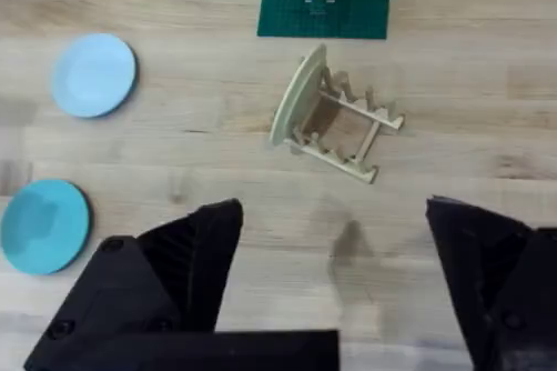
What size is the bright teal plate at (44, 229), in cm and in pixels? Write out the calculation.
True size ≈ 11.3 cm
Opposite edges: (44, 180), (44, 273)
Size in the image = 273 − 180 = 93 px
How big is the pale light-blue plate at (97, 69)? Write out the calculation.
True size ≈ 11.2 cm
Opposite edges: (67, 111), (121, 41)
Size in the image = √((121 − 67)² + (111 − 41)²) = 88 px
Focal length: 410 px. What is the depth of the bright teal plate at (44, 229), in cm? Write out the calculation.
Distance = focal length × true size / size in the image = 410 × 11.3 / 93 = 49.8 cm
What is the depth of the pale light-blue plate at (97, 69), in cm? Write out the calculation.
Distance = focal length × true size / size in the image = 410 × 11.2 / 88 = 52.2 cm
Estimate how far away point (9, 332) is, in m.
0.473
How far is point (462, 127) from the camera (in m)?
0.452
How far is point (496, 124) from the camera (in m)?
0.448
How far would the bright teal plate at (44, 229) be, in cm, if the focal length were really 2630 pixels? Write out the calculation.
Distance = focal length × true size / size in the image = 2630 × 11.3 / 93 = 319.6 cm
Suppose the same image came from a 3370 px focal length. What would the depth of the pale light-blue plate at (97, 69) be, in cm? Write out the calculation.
Distance = focal length × true size / size in the image = 3370 × 11.2 / 88 = 428.9 cm
